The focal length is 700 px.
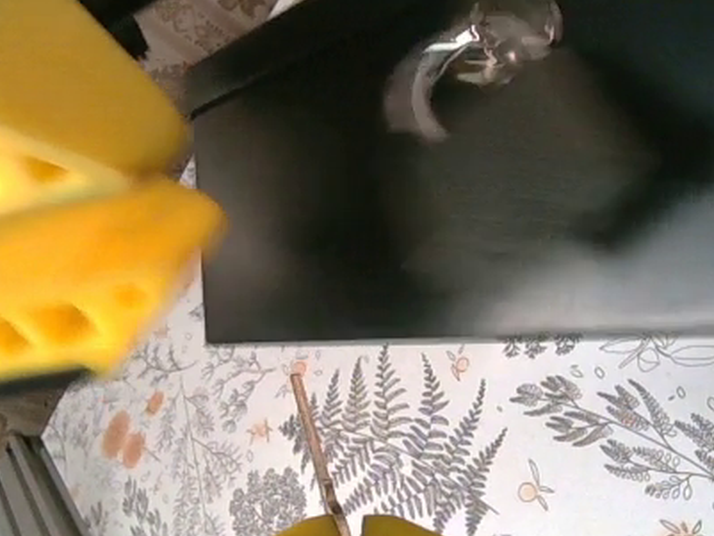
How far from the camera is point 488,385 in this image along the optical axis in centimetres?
32.6

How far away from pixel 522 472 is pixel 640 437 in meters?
0.052

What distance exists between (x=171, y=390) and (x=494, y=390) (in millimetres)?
293

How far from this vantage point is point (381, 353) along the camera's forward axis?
0.385m

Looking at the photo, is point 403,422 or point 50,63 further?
point 403,422

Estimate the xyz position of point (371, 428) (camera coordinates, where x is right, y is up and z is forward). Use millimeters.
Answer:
(7, -85, 366)

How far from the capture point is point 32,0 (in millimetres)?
94

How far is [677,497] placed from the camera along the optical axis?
9.74 inches

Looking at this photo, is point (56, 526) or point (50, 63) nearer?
point (50, 63)

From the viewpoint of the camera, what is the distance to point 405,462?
341 mm

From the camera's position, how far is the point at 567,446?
285mm

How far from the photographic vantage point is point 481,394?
0.326 m

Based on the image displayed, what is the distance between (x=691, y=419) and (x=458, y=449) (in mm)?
105

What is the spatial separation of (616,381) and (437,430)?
0.091 meters

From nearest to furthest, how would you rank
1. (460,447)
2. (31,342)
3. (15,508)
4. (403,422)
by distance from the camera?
(31,342) < (460,447) < (403,422) < (15,508)

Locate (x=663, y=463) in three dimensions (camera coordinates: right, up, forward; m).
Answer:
(0.113, -0.072, 0.256)

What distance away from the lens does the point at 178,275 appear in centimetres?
10.8

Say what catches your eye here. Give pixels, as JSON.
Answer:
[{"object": "black box", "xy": [622, 182]}, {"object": "thin brass key", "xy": [321, 463]}]
